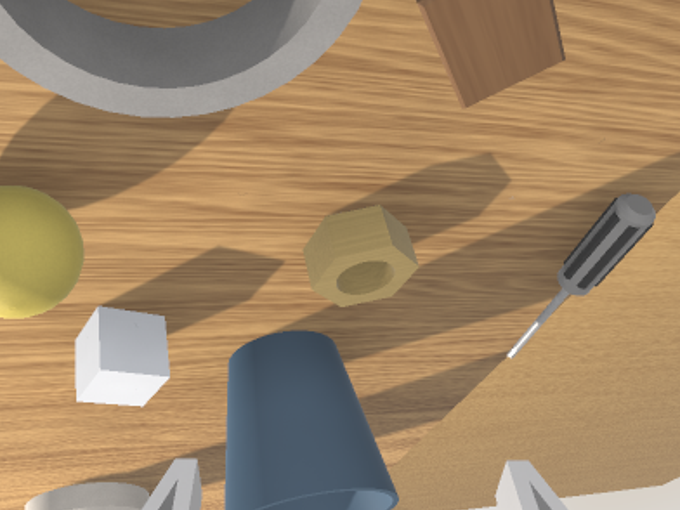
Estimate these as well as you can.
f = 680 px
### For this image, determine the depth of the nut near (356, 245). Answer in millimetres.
263 mm

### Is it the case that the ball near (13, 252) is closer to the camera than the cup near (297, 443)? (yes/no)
Yes

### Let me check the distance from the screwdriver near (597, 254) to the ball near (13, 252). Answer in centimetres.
24.1 cm

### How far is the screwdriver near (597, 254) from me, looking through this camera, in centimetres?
31.3 cm

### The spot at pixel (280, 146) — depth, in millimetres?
235 mm

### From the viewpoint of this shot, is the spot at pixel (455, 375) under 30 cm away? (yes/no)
No

